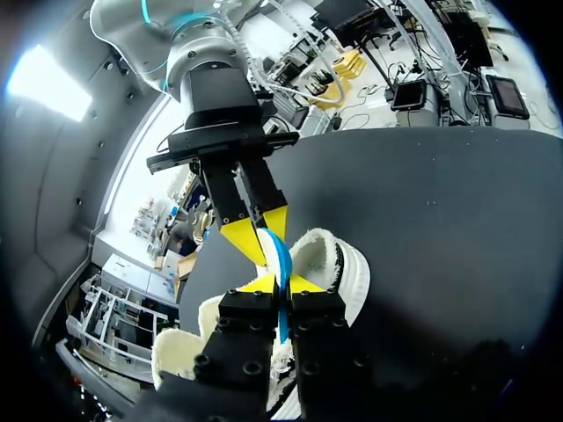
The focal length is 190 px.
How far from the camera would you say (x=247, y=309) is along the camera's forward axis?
0.077 meters

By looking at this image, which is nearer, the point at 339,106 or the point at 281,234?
the point at 281,234

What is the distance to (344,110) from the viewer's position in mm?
1780

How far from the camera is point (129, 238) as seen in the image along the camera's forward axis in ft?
10.907

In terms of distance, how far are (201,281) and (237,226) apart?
1.522 feet

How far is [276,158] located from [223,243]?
250 mm

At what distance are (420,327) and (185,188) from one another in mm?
4361

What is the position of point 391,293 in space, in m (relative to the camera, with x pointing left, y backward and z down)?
(-0.089, -0.122, 0.071)

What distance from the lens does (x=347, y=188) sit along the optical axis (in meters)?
0.218

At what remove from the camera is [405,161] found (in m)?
0.164

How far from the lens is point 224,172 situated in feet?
0.439

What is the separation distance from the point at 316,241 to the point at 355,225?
0.198 ft

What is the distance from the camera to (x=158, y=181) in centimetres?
367.6

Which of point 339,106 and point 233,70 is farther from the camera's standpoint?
point 339,106

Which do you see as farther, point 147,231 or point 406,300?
point 147,231

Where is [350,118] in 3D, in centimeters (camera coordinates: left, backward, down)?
(-67.6, -163.4, -88.9)

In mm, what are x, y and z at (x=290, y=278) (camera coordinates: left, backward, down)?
(-5, -110, 44)

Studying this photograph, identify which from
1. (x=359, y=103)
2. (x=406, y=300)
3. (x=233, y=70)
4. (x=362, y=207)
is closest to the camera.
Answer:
(x=406, y=300)

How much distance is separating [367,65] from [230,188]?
9.486 feet

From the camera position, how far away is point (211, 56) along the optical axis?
129mm

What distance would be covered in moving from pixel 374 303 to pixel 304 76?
308.8cm

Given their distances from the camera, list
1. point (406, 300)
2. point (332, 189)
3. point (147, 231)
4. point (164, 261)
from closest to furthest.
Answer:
point (406, 300) → point (332, 189) → point (164, 261) → point (147, 231)

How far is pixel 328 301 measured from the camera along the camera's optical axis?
0.082 meters
